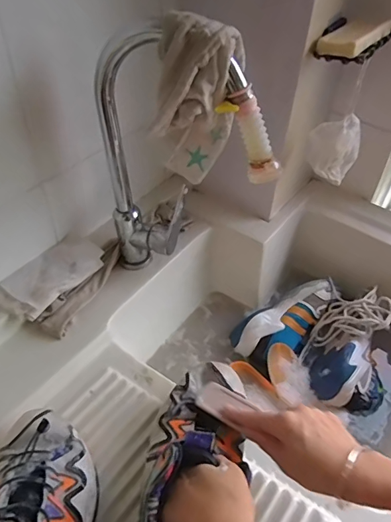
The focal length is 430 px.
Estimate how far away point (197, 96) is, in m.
0.492
